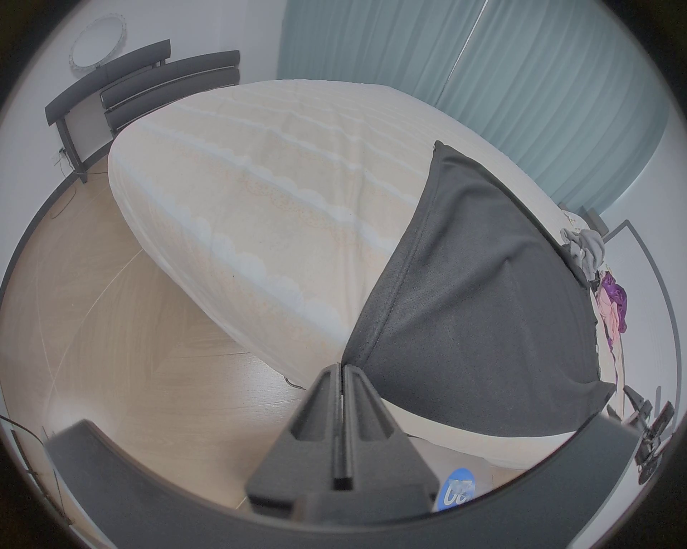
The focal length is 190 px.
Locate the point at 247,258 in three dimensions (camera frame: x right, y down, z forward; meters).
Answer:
(-0.064, -0.011, 0.116)

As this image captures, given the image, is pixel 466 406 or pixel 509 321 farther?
pixel 509 321

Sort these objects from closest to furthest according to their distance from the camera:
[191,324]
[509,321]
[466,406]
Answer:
[466,406], [509,321], [191,324]

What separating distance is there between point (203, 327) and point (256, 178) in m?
0.493

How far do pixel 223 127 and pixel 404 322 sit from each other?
30.8 cm

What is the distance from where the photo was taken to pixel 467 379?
104 millimetres

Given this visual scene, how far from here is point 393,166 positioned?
211 millimetres

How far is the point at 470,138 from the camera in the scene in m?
0.548

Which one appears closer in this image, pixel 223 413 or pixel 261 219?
pixel 261 219

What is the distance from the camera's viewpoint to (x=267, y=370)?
1.460ft

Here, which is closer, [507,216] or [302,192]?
[302,192]

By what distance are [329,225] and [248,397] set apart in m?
0.499

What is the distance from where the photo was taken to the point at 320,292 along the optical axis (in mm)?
115

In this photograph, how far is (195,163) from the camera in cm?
14.0

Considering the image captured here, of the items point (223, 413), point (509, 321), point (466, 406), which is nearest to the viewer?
point (466, 406)

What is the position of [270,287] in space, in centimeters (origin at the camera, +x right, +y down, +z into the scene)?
(-4.6, 0.8, 11.3)

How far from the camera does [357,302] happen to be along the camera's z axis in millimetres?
117

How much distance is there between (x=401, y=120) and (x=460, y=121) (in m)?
1.291

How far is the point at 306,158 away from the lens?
0.175 metres

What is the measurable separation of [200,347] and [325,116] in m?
0.609

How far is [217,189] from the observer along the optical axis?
131 mm

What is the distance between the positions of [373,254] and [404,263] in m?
0.024

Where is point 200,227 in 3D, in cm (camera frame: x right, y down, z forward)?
(-10.9, -3.6, 11.9)
